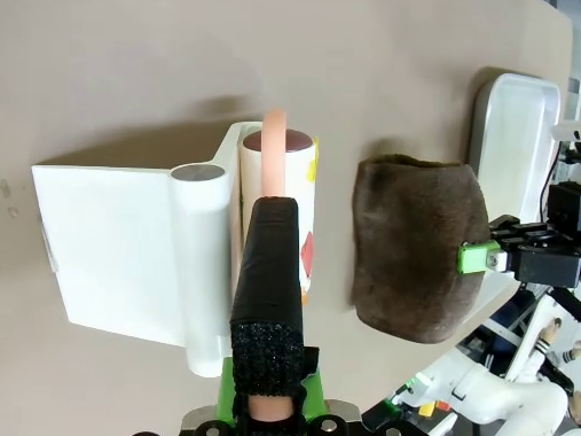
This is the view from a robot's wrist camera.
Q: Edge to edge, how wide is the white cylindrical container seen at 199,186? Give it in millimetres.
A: 23 mm
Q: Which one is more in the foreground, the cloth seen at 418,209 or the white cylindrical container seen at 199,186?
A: the white cylindrical container
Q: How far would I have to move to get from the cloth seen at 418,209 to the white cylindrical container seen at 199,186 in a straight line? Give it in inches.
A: 8.9 in
